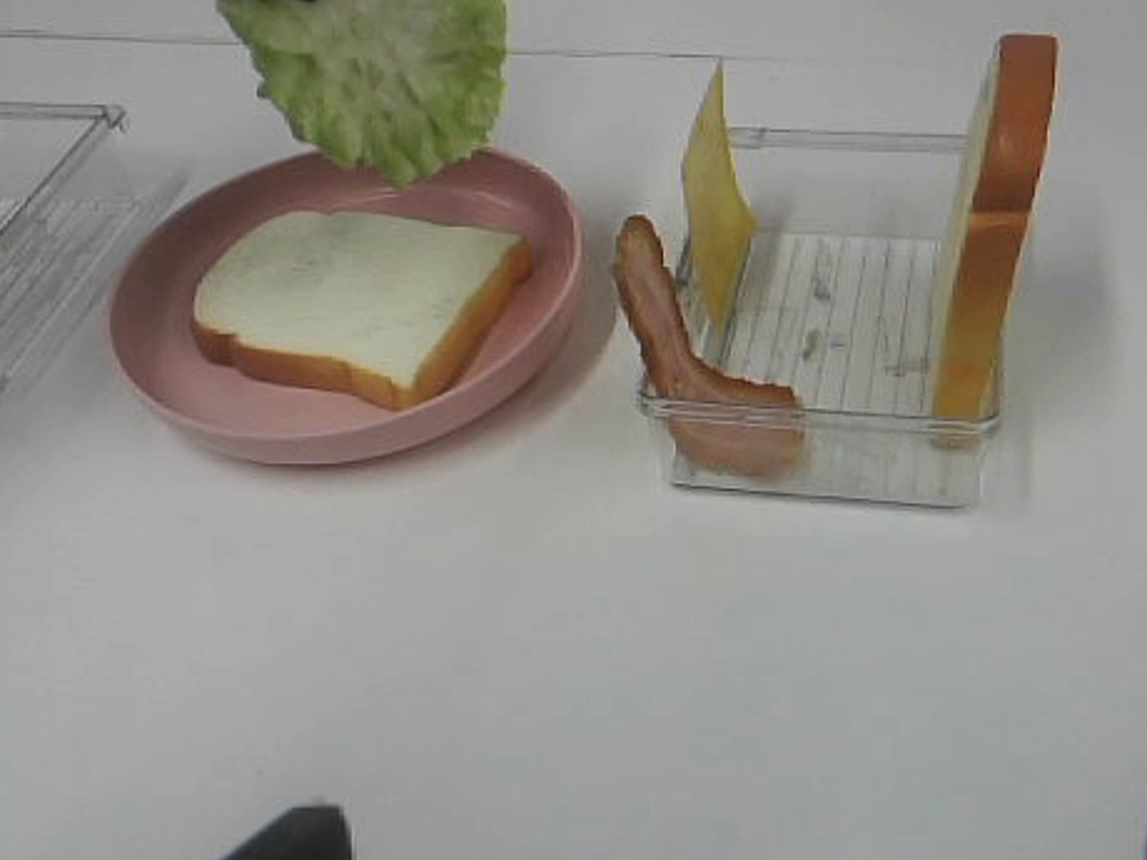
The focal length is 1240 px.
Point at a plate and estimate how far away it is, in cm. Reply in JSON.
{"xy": [245, 420], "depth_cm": 52.1}
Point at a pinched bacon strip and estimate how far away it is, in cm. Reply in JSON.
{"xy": [756, 452], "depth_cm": 46.6}
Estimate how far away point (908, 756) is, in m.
0.406
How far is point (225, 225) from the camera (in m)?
0.593
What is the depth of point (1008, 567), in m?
0.456
